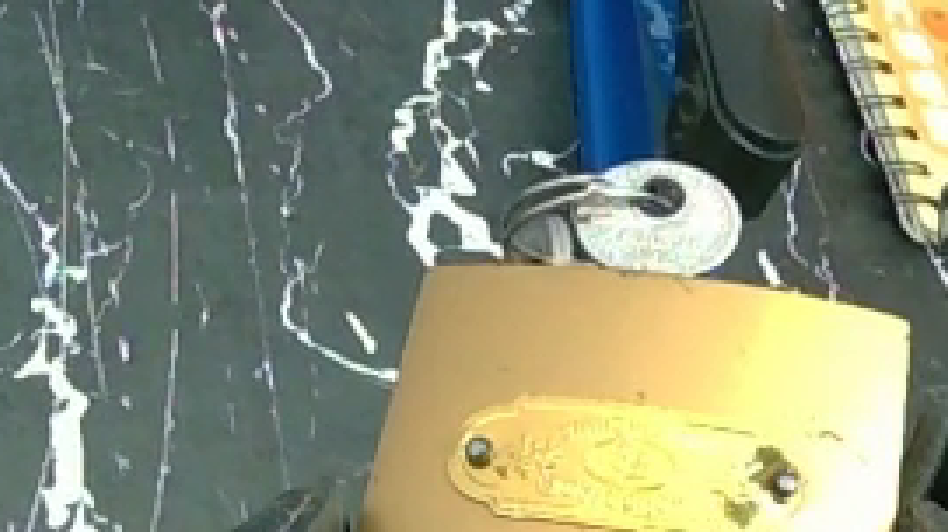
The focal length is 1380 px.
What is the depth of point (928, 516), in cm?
13.8
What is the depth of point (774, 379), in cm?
14.8
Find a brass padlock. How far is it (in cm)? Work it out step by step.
Position in the image: (634, 470)
Endpoints: (381, 447), (893, 520)
Apparent size = √((893 − 381)² + (520 − 447)²) = 517 px
Actual size ≈ 5.5 cm
Depth = focal length × actual size / apparent size = 1380 × 5.5 / 517 = 14.7 cm
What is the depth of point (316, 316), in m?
0.307
